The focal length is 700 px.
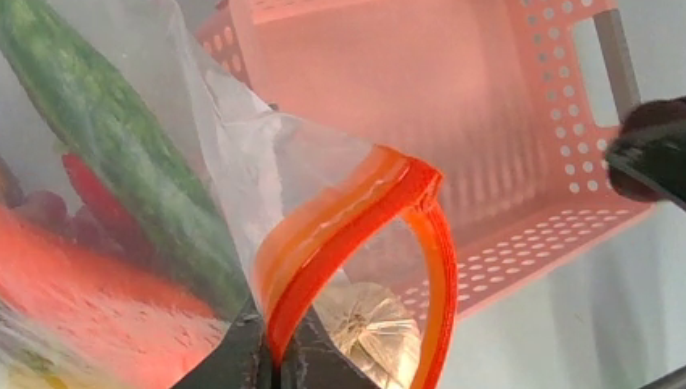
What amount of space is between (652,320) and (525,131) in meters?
0.226

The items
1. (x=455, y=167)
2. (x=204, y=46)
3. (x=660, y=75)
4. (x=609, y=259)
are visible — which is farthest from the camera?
(x=660, y=75)

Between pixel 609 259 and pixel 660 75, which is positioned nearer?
pixel 609 259

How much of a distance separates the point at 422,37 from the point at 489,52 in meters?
0.067

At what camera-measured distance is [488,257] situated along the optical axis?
0.482m

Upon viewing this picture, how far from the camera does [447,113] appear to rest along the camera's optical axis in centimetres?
51.4

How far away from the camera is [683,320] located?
666 mm

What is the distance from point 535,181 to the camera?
56.0 cm

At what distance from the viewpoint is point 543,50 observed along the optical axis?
54.4 centimetres

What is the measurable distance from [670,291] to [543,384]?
18.7 cm

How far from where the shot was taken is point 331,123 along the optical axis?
0.455 meters

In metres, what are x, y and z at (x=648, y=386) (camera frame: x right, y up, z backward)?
(0.268, -0.170, -0.629)

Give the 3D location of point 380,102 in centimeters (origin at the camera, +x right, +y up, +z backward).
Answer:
(2.4, 6.2, -47.9)

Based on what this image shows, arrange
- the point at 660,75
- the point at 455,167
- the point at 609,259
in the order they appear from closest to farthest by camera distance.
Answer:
1. the point at 455,167
2. the point at 609,259
3. the point at 660,75

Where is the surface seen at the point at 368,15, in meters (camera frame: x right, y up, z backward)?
(0.016, 0.122, -0.479)

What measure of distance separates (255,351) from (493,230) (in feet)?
1.433

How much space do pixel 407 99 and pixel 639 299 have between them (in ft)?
0.990

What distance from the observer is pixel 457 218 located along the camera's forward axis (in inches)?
20.13

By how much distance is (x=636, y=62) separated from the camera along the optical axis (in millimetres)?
654

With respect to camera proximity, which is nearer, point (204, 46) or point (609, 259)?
point (204, 46)

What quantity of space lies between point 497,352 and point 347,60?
0.244m

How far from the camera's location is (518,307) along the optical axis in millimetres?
544
